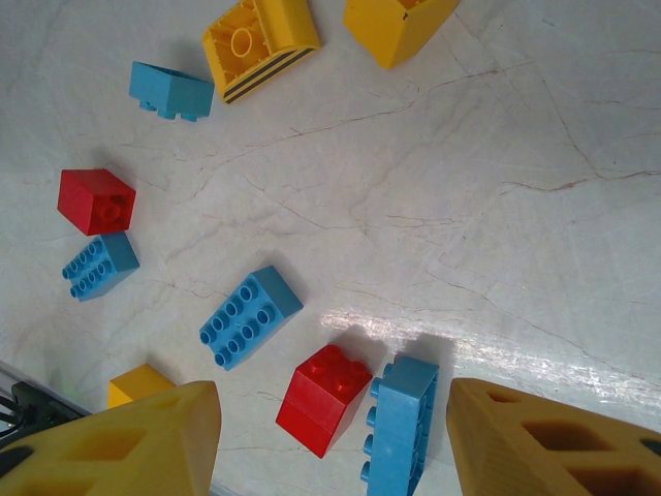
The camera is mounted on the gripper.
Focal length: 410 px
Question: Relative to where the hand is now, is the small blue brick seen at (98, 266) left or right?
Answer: Left, as far as I can tell.

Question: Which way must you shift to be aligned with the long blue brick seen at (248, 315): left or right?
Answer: The answer is left.

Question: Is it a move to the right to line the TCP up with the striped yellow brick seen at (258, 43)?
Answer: No.

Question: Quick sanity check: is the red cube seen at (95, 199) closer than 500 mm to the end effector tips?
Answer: Yes.

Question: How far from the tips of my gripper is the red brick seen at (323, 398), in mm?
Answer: 111 mm, roughly.

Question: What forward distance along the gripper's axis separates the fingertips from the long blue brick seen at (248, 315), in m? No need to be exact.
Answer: Something like 0.12 m.

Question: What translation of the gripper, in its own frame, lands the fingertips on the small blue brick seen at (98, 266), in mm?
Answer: The fingertips will meet the small blue brick seen at (98, 266) after a gripper-frame move of 166 mm to the left, 67 mm down and 187 mm forward.

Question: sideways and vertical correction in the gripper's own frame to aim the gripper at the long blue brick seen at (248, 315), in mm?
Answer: Aligning the claw with the long blue brick seen at (248, 315) in the gripper frame takes 46 mm to the left and 63 mm down.

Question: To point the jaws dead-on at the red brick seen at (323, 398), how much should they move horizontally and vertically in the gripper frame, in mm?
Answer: The in-plane displacement from the gripper axis to the red brick seen at (323, 398) amounts to 3 mm to the left and 80 mm down.

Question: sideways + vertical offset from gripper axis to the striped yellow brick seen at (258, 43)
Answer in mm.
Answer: It's 34 mm to the left and 75 mm up.

